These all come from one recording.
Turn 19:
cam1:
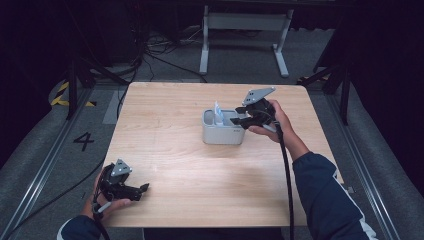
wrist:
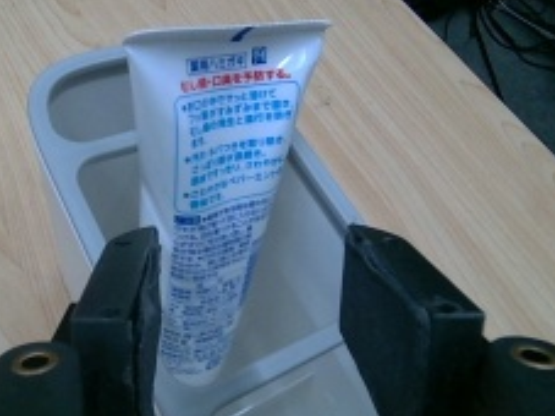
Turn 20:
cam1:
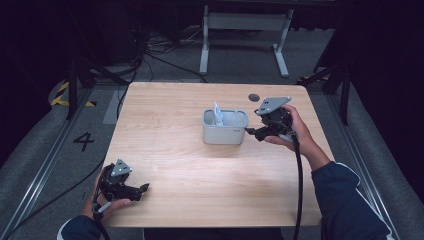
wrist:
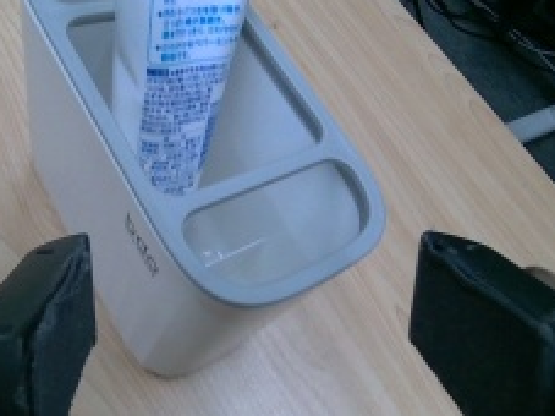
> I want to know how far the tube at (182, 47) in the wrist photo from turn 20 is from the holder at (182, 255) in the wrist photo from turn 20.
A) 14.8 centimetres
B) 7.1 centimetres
B
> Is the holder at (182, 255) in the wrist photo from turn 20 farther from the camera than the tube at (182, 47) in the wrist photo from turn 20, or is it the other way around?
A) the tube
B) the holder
A
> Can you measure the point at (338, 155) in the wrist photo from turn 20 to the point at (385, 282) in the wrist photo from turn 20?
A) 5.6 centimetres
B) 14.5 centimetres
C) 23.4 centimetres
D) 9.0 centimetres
B
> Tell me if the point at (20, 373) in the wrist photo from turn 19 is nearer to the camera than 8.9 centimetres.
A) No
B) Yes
B
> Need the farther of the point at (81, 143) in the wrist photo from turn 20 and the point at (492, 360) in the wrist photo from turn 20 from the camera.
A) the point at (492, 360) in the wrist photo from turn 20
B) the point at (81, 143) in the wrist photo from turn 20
B
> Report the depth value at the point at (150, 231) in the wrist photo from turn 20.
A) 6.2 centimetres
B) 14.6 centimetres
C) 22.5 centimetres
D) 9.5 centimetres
B
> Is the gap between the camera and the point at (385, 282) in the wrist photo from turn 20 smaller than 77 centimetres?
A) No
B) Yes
B
